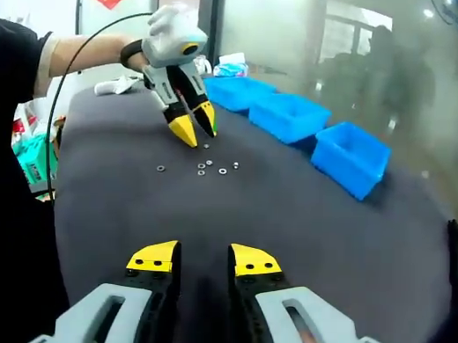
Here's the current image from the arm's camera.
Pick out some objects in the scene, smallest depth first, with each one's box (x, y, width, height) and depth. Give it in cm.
1. blue plastic bin: [311, 122, 80, 79], 19.6 cm
2. blue plastic bin: [248, 94, 83, 50], 27.7 cm
3. blue plastic bin: [204, 77, 72, 35], 38.2 cm

